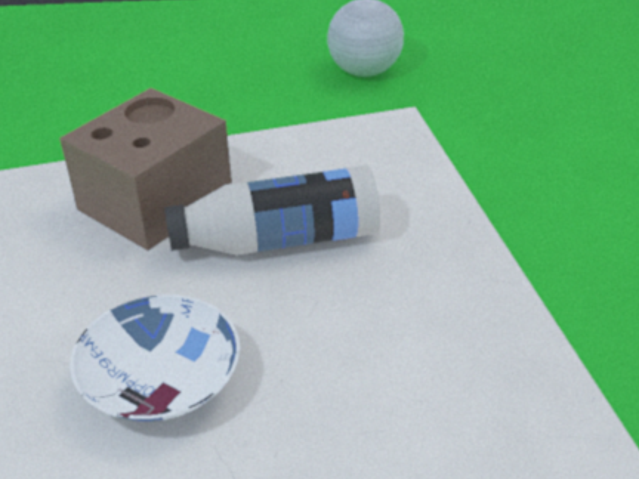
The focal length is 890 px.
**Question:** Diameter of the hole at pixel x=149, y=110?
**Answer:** 3.7 centimeters

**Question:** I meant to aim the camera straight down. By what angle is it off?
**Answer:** 51 degrees

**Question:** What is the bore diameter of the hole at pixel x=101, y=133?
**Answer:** 1.6 centimeters

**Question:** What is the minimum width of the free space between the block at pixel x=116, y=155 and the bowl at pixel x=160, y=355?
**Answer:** 7.4 centimeters

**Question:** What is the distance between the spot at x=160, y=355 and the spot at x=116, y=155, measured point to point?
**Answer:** 14.6 centimeters

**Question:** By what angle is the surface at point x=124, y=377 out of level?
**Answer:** 0 degrees

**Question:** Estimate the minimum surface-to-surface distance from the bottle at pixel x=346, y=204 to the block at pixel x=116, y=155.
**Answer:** 0.6 centimeters

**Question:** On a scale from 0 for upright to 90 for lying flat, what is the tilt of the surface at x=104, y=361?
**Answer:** 49 degrees

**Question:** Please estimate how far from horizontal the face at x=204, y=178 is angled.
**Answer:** 90 degrees

